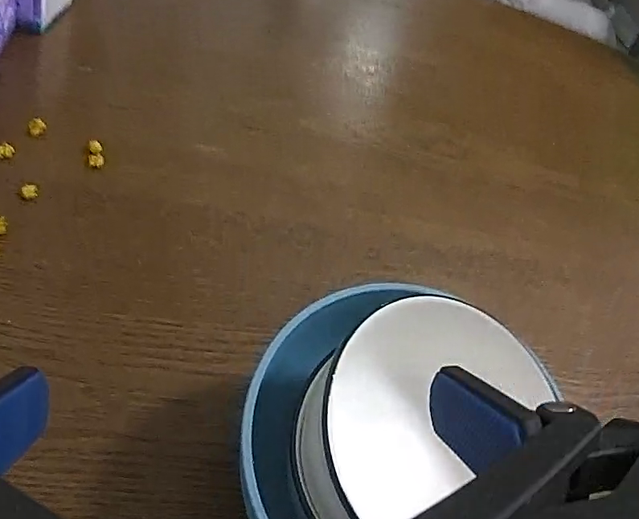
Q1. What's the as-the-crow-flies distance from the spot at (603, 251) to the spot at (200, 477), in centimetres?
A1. 36.6cm.

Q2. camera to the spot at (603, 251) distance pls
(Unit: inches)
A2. 18.1in.

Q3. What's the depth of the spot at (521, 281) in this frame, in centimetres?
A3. 40.1cm.

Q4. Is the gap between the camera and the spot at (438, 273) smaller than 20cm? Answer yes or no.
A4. No.

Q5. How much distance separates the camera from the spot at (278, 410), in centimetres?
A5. 21.9cm.

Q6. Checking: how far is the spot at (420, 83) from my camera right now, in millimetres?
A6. 512mm.

